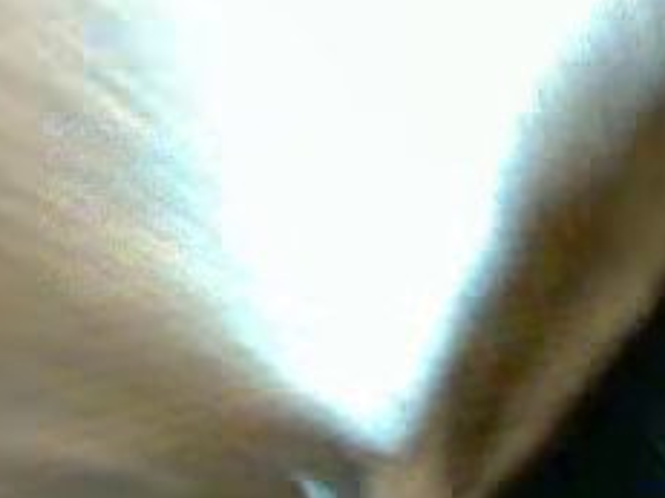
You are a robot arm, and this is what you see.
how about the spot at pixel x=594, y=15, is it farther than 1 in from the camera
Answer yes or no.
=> Yes.
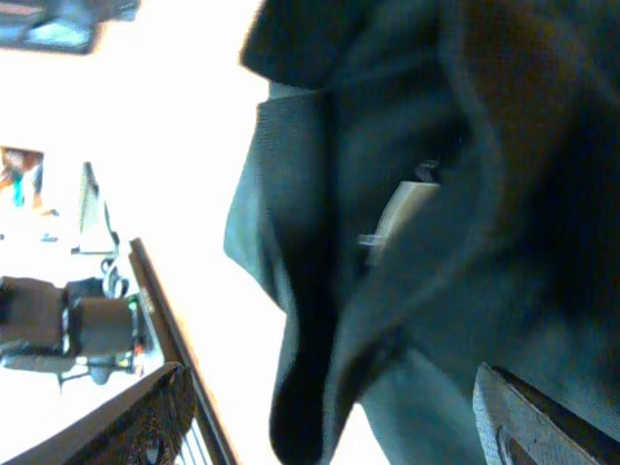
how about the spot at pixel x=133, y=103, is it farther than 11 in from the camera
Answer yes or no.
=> Yes.
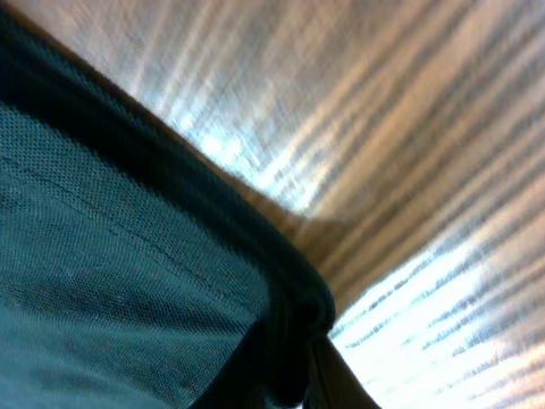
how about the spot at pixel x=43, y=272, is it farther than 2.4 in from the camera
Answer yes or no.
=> Yes.
